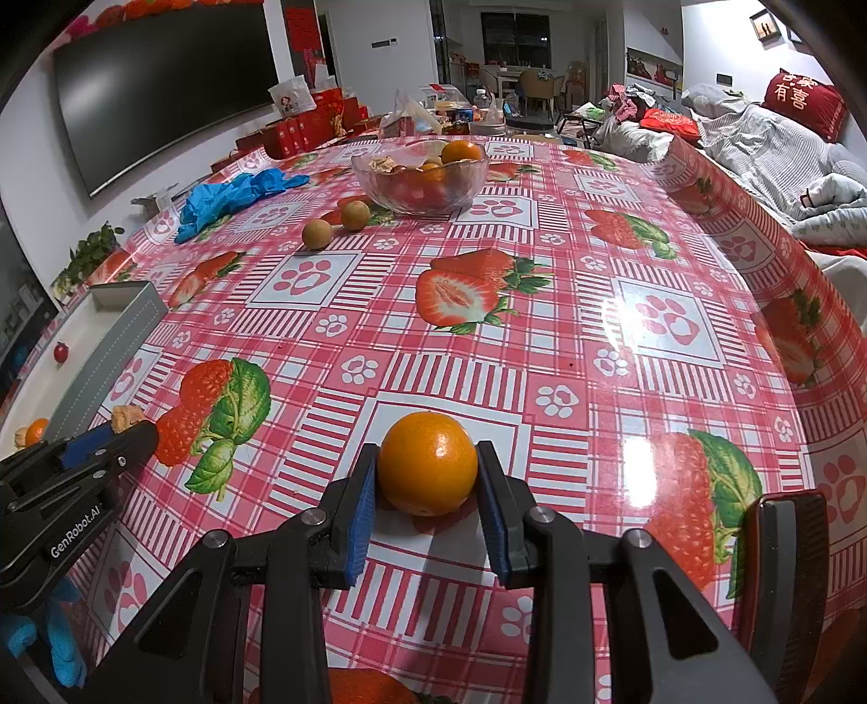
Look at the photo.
toward the small brownish-yellow fruit at (317, 230), the camera-relative depth direction for the orange at (428, 463): farther
Considering only the image's vertical axis, the way the small brownish-yellow fruit at (317, 230) lies from the orange at (428, 463) is up.
